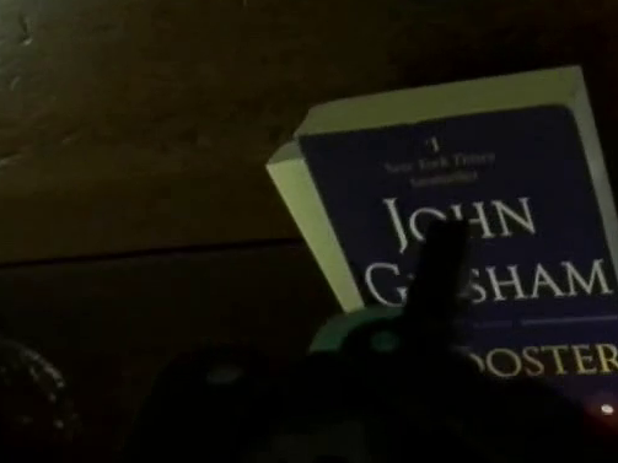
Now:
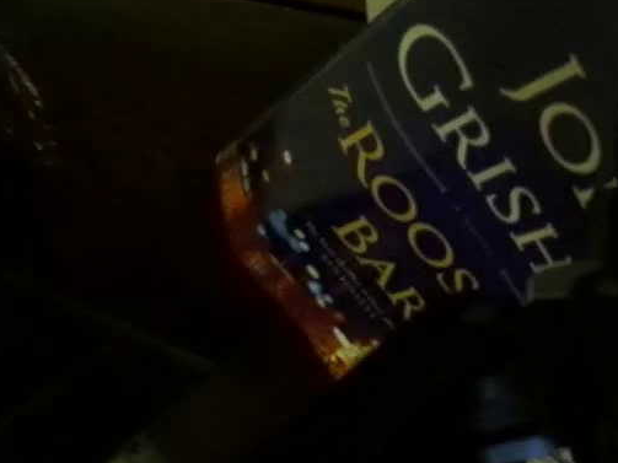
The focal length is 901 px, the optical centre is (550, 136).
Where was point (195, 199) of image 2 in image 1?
hidden
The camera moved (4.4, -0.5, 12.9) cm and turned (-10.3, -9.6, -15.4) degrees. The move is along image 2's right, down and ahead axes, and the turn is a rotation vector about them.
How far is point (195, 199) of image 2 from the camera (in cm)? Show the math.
Same point in image 1: hidden, so can't triangulate
Depth ≈ 39.9 cm
